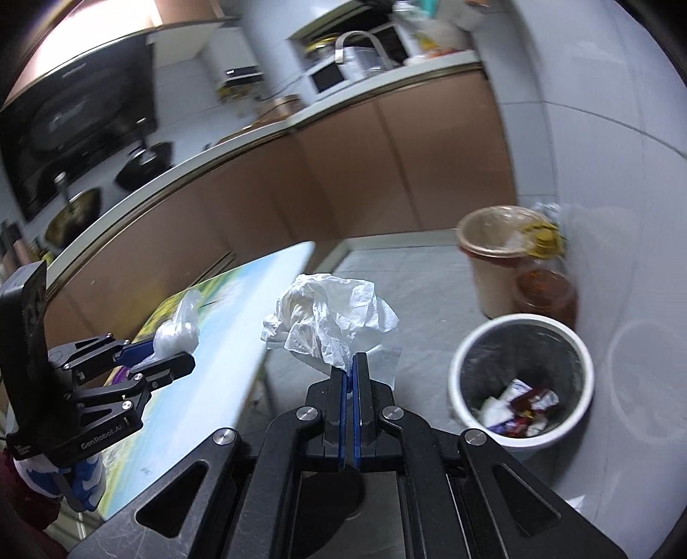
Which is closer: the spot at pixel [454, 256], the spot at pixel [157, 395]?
The spot at pixel [157, 395].
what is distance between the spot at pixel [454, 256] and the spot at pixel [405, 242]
27.4 cm.
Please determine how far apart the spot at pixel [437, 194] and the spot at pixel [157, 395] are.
112.7 cm.
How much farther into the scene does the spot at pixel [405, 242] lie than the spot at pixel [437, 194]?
25.7 cm.
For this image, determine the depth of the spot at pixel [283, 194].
109.7 cm.
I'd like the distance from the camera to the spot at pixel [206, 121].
122.2 cm.
